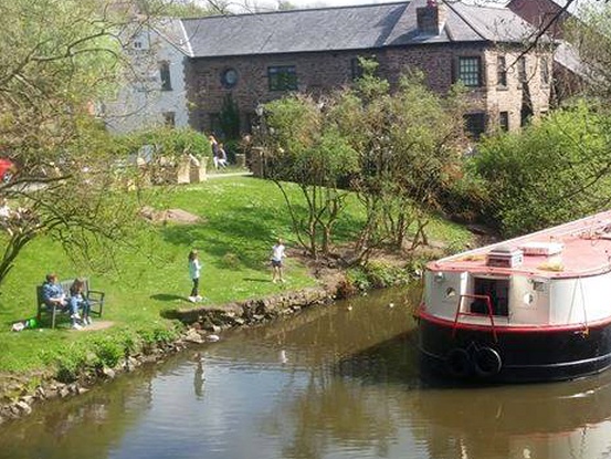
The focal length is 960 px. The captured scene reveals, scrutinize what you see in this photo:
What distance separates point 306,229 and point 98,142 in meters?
15.1

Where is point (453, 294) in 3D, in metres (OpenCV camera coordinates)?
(2.74, 1.21, 17.83)

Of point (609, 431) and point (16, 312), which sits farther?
point (16, 312)

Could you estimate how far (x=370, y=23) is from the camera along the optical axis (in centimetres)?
4130

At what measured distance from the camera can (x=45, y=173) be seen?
13.5 metres

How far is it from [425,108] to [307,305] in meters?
6.85

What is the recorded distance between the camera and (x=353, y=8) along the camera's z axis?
4266 cm

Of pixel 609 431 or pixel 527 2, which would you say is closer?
pixel 527 2

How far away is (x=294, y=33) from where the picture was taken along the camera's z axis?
43.1 metres

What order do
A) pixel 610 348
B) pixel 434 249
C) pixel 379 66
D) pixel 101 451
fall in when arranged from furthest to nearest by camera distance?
pixel 379 66 > pixel 434 249 > pixel 610 348 > pixel 101 451

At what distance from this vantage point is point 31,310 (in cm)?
2025

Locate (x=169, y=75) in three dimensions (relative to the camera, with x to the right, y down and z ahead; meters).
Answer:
(-6.45, -7.29, 45.46)

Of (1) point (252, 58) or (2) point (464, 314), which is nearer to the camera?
(2) point (464, 314)

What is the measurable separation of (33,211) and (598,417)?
9713mm

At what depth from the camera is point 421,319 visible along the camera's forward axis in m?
18.2

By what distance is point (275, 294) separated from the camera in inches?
942

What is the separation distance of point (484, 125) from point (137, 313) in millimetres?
22404

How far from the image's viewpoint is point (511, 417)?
16.1 m

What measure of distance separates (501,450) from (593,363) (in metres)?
3.85

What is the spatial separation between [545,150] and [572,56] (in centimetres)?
1536

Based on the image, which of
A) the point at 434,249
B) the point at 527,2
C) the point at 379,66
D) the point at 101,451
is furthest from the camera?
the point at 379,66

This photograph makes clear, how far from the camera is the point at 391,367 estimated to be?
19.1 meters

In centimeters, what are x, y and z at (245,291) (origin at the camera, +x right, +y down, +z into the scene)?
(-147, 152, 2368)
